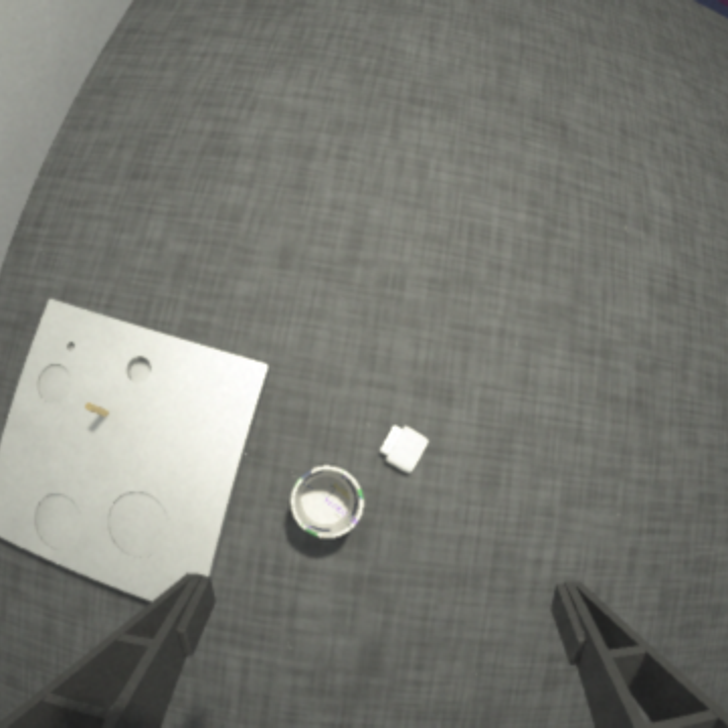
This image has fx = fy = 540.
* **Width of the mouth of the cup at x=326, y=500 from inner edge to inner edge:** 1.7 inches
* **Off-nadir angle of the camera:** 14°
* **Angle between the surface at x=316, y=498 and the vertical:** 89°
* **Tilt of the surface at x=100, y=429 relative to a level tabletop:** 0°
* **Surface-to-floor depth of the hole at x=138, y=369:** 0.4 inches
